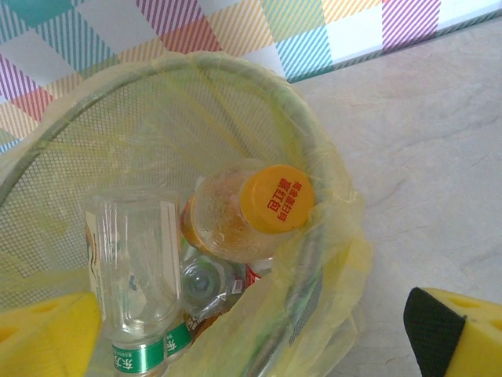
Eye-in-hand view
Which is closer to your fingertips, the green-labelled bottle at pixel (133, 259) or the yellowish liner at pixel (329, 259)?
the yellowish liner

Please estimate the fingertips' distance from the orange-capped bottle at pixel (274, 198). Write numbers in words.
six centimetres

